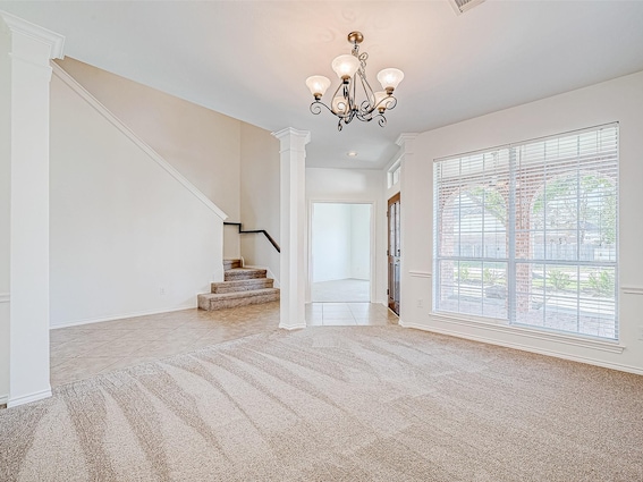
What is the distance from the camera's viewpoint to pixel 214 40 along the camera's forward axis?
2425mm

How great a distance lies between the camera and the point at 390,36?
2.31 m

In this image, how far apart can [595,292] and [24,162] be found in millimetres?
4908

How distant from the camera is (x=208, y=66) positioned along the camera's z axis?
9.15ft

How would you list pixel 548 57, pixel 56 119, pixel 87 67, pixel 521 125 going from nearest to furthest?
pixel 548 57 < pixel 521 125 < pixel 56 119 < pixel 87 67

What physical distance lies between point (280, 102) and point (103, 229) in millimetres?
3365

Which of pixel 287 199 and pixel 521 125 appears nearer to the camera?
pixel 521 125

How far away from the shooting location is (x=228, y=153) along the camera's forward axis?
7863 millimetres

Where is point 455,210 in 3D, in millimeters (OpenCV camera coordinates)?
(1734, -396, 4052)

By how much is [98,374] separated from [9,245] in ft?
4.20

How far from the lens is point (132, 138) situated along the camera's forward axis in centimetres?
506

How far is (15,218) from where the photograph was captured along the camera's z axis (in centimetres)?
228

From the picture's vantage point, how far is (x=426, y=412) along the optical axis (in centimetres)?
217

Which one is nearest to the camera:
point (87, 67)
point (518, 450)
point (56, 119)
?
point (518, 450)

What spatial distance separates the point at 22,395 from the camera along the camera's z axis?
2.32m

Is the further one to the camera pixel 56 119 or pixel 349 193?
pixel 349 193

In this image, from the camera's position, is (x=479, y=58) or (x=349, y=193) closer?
(x=479, y=58)

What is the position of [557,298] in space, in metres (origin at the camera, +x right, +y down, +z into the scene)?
(2.46, 0.60, 3.23)

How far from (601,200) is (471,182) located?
1296mm

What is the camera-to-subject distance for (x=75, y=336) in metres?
4.02

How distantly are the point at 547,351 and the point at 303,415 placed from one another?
2745 mm

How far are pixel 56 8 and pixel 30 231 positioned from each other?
1.51 meters

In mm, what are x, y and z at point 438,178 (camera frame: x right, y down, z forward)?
(1582, -842, 4242)
